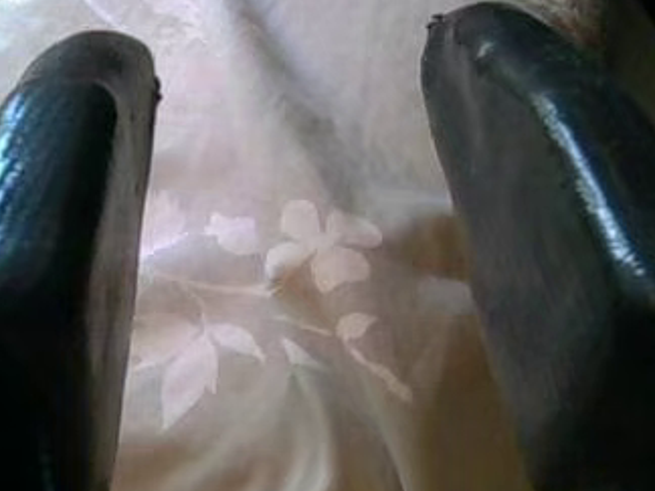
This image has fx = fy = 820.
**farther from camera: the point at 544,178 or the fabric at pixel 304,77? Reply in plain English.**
The fabric at pixel 304,77, I'd say.

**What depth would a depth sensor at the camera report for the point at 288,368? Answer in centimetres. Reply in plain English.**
The camera is 26.9 cm from the point at 288,368.

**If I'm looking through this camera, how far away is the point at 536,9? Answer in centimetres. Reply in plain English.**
Its depth is about 40.3 cm.

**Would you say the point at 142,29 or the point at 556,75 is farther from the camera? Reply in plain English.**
The point at 142,29 sits farther back.

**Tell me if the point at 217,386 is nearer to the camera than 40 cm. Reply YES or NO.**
YES

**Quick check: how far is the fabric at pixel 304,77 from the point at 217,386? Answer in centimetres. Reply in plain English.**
Somewhere around 16.2 cm.

